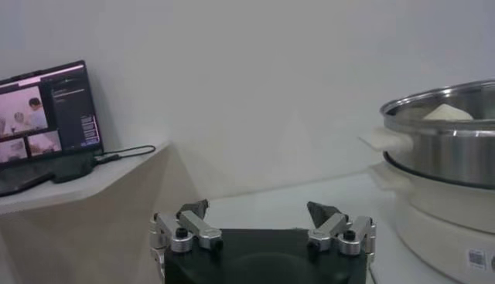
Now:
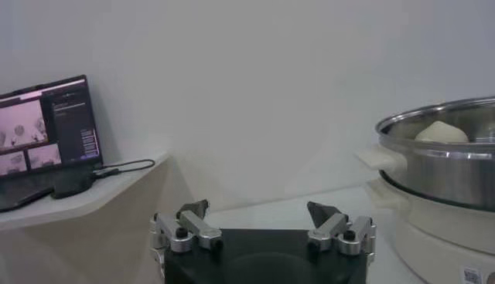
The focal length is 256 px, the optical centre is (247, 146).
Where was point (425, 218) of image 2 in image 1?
[429, 200]
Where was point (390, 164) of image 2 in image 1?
[395, 145]
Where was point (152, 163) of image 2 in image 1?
[153, 148]
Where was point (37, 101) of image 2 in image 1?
[36, 87]
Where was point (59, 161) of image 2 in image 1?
[59, 148]
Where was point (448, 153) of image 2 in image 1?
[455, 132]
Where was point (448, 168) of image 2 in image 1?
[455, 147]
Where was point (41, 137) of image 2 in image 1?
[41, 124]
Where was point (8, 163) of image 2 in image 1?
[9, 150]
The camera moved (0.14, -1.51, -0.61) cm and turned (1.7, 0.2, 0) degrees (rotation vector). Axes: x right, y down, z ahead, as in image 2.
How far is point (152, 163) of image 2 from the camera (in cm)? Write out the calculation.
Match in image 1: (153, 148)
Lens distortion: small
Corrected for the turn = (153, 148) rotated by (-1.7, -0.2, 0) degrees = (152, 156)
Disparity in y = 156 - 163 = -7 px, too small to triangulate
Depth by eye ~ 59.1 cm
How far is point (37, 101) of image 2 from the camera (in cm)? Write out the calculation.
Match in image 1: (36, 87)
Lens distortion: small
Corrected for the turn = (36, 87) rotated by (-1.7, -0.2, 0) degrees = (36, 95)
Disparity in y = 95 - 101 = -6 px, too small to triangulate
Depth by eye ~ 69.5 cm
